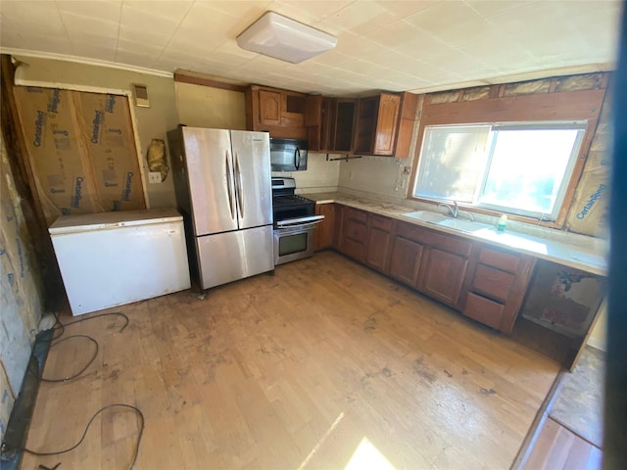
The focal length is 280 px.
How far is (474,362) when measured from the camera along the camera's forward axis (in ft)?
7.35

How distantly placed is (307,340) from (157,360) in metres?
1.16

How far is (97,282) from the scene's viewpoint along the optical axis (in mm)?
2588

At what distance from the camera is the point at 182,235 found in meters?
2.91

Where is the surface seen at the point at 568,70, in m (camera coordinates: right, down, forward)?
(1.97, -1.27, 2.20)

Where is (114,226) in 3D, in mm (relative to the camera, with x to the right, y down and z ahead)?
(-1781, -74, 2545)

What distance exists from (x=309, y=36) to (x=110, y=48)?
5.48 ft

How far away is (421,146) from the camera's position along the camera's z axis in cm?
346

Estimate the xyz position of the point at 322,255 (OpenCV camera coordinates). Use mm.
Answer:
(135, 292, 4141)

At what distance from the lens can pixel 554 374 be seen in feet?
7.11

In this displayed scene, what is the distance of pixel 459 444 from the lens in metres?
1.67

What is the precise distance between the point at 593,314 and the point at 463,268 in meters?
0.91

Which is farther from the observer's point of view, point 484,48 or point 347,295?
point 347,295

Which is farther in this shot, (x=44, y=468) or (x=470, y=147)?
(x=470, y=147)

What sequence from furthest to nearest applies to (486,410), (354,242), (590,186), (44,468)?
(354,242)
(590,186)
(486,410)
(44,468)

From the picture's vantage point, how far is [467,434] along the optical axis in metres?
1.72

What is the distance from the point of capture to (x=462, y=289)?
2730mm

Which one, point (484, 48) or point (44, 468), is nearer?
point (44, 468)

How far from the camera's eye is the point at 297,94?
3617mm

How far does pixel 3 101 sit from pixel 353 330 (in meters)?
3.50

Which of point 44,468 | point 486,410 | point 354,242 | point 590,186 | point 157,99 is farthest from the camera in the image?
point 354,242

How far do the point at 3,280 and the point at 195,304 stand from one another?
1.37 metres

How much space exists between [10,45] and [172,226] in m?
1.77
